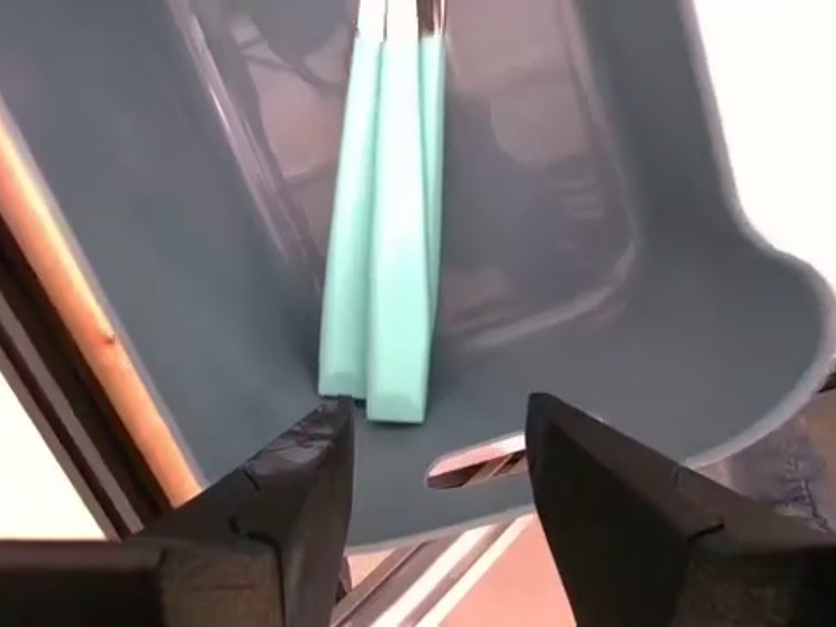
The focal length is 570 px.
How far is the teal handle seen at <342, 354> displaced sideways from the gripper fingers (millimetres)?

Around 24 millimeters left.

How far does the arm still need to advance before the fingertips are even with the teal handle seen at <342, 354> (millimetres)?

73 millimeters ahead.

